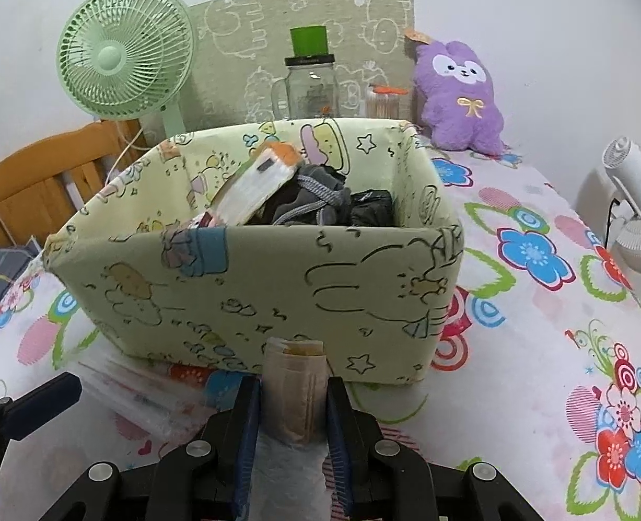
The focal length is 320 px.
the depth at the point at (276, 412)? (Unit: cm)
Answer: 10.2cm
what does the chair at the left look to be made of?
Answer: Wood, by the look of it.
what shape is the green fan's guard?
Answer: The fan's guard is round.
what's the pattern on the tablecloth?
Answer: It has colorful flowers and leaves on a white background.
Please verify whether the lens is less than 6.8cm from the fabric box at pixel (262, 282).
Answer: no
